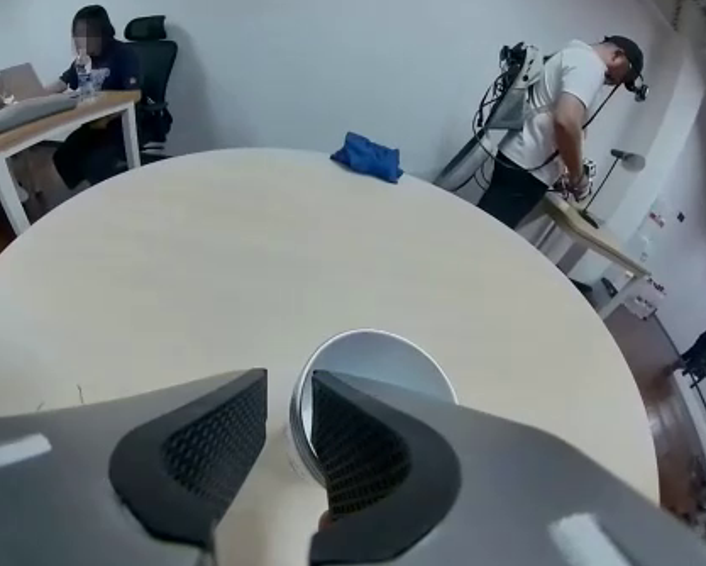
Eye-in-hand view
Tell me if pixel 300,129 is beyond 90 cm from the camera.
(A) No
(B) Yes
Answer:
(B) Yes
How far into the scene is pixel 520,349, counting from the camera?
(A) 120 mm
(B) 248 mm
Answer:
(B) 248 mm
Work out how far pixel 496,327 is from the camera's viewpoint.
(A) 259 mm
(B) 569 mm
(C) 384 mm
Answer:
(A) 259 mm
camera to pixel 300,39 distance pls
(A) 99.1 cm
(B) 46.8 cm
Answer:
(A) 99.1 cm
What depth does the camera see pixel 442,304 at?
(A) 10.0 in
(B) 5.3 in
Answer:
(A) 10.0 in
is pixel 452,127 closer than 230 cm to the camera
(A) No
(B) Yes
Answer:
(B) Yes
